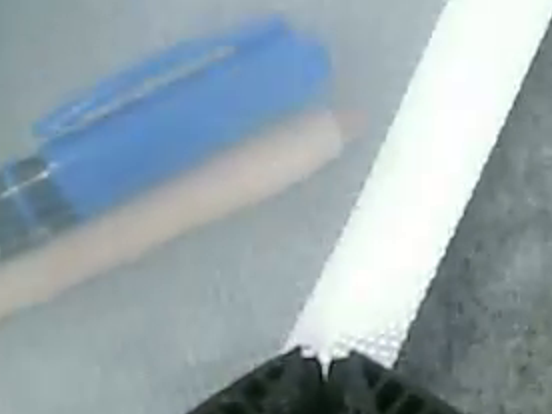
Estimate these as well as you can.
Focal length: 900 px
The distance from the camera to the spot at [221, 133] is 0.153 m.
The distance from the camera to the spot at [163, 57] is 0.156 m.
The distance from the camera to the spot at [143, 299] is 0.148 m.
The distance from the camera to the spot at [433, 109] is 0.152 m.
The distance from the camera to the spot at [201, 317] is 0.147 m.
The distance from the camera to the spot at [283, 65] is 0.155 m.
